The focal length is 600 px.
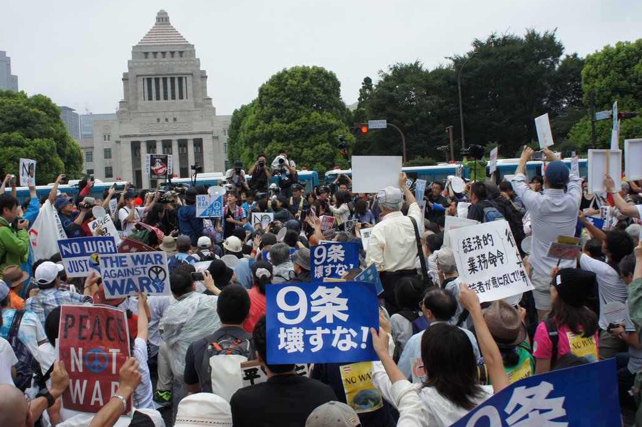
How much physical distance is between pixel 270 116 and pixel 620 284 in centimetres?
4891

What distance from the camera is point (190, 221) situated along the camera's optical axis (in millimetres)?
10563

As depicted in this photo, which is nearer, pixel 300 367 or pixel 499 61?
pixel 300 367

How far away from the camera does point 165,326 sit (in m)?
5.14

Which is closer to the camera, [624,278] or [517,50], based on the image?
[624,278]

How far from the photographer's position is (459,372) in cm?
274

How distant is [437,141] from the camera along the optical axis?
47603mm

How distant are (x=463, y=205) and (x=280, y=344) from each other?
6068 mm

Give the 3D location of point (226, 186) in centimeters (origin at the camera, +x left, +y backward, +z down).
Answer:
(238, -1496, -69)

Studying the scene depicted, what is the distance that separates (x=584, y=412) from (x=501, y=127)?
158 feet

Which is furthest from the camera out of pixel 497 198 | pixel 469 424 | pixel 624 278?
pixel 497 198

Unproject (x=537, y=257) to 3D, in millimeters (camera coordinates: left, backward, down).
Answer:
(-2109, -5890, 432)

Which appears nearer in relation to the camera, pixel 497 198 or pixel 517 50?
pixel 497 198

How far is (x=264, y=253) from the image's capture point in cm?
752

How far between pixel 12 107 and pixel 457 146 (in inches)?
1485

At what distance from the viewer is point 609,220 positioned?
8358 millimetres

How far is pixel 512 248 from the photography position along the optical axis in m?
4.28

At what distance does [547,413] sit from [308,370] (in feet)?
6.67

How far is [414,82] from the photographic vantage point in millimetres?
49150

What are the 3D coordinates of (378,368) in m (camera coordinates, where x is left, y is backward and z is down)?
(-0.32, -3.27, 0.85)

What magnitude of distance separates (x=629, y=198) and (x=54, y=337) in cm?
860

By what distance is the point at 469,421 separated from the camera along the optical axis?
2190 millimetres

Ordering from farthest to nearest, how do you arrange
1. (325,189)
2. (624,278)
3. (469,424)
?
(325,189)
(624,278)
(469,424)
